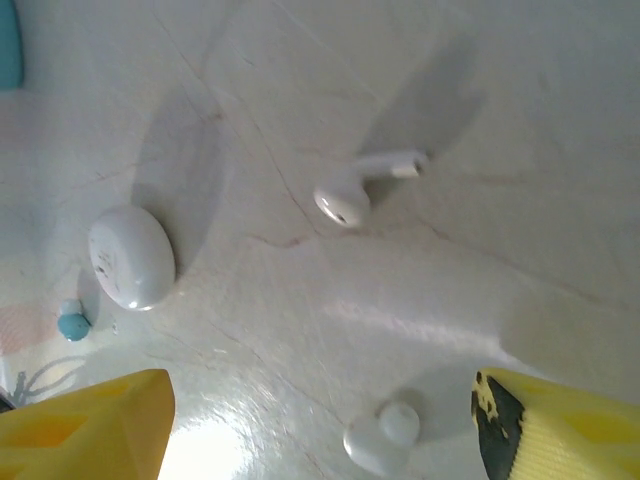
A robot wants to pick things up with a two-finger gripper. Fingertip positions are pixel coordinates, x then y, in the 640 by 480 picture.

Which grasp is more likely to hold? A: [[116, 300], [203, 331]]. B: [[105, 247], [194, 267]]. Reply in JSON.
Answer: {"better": "B", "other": "slips"}

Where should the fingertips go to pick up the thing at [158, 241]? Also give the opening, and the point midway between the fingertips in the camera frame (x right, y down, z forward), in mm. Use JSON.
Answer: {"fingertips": [[121, 182], [168, 324]], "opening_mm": 70, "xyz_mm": [-80, 6, 185]}

